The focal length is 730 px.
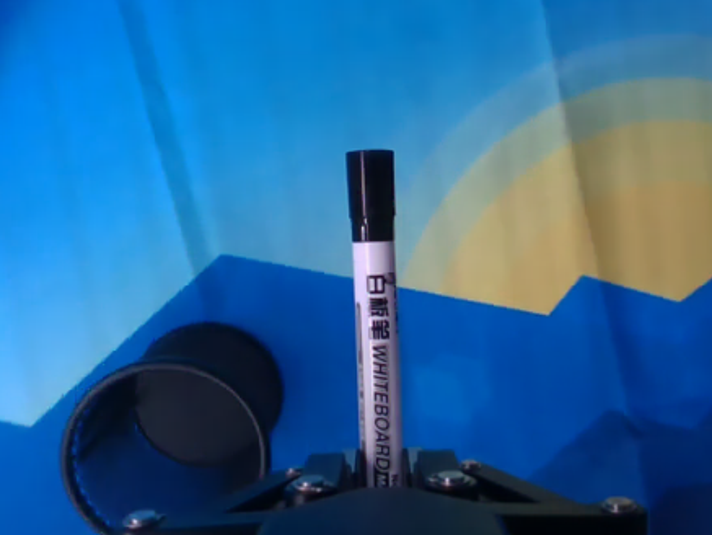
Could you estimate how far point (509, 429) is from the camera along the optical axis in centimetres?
42.8

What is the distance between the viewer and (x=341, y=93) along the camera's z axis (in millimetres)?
401

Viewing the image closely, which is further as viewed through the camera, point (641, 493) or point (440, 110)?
point (641, 493)

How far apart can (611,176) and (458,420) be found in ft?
0.540

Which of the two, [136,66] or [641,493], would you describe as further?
[641,493]

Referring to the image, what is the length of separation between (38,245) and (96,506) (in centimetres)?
14.8

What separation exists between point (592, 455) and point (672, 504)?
5.8 cm

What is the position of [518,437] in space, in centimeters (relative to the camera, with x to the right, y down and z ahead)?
(9.6, 10.0, 42.9)

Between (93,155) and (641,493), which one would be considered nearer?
(93,155)

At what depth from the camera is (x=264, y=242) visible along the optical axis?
41.2 cm

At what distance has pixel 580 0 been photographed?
0.396 meters

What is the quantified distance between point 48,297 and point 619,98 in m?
0.334

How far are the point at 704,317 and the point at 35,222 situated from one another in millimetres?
380

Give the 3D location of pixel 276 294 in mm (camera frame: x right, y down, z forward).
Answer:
(-45, 15, 416)

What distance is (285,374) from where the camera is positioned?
42.3cm

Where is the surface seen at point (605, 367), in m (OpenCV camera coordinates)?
(0.146, 0.059, 0.424)

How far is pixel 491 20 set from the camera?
0.397m

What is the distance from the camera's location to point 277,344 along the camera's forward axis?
42.0 cm

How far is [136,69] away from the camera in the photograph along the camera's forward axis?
0.398 metres

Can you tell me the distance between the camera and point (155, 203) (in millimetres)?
408

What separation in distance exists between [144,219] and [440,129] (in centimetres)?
17.0
